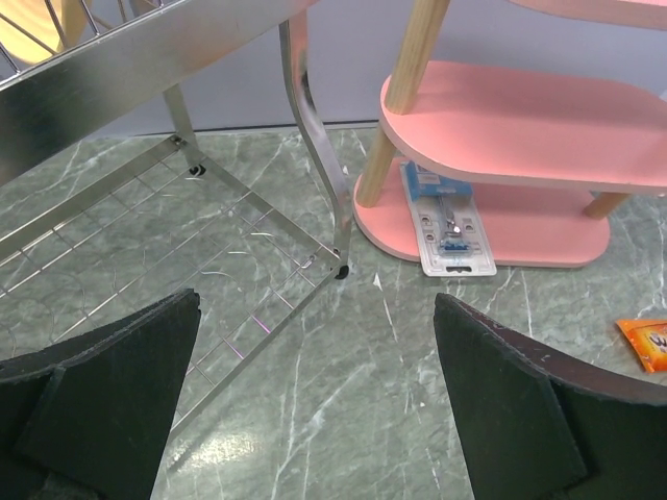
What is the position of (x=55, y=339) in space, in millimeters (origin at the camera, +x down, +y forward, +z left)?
(96, 448, 307)

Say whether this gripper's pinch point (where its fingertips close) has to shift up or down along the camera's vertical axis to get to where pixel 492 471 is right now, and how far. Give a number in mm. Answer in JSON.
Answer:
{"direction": "down", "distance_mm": 34}

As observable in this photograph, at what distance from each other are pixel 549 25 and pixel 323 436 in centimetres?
65.9

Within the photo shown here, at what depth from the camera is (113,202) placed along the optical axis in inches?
21.55

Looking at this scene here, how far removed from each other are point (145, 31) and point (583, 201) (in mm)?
667

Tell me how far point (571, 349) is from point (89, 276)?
619 millimetres

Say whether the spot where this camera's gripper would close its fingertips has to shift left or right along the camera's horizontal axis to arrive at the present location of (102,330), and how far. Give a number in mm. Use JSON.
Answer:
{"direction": "left", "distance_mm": 51}

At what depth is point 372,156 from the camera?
50.3 centimetres

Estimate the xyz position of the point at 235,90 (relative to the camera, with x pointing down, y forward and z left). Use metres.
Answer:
(-0.246, 0.613, 0.147)

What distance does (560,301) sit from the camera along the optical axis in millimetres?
568

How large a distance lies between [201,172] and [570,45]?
0.613 m

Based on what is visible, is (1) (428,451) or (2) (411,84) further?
(1) (428,451)

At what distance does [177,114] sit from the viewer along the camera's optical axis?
1.649 feet

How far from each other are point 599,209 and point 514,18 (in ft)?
1.022

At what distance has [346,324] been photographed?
50.6cm

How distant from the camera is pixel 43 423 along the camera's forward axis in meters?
0.070

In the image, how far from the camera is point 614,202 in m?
0.592

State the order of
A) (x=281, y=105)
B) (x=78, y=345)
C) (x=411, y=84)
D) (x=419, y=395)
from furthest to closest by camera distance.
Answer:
(x=281, y=105)
(x=419, y=395)
(x=411, y=84)
(x=78, y=345)

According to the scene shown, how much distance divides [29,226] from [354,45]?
1.585 ft

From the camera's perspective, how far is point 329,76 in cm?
63.0

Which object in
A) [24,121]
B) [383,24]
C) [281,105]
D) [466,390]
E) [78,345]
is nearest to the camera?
[78,345]

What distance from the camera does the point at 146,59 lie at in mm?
170

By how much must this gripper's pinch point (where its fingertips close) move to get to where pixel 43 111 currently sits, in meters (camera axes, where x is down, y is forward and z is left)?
(-0.070, 0.000, 0.101)

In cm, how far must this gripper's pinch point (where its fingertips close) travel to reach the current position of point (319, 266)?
39.4

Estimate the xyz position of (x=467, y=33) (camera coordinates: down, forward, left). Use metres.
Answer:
(-0.327, 0.604, -0.202)

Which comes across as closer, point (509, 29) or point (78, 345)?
point (78, 345)
